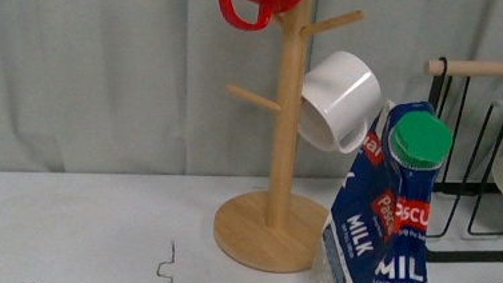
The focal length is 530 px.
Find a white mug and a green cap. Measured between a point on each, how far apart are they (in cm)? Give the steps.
White mug: at (342, 95), depth ≈ 46.5 cm
Green cap: at (422, 139), depth ≈ 28.6 cm
Offset in the image plane ≈ 5.2 cm
Depth offset = 46.5 − 28.6 = 17.9 cm
Total distance = √(offset in the image plane² + depth offset²) = √(5.2² + 17.9²) = 18.6 cm
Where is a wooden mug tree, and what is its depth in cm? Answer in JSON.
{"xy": [267, 231], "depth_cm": 52.3}
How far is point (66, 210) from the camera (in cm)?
57.6
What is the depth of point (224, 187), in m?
0.62
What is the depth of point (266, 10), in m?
0.39
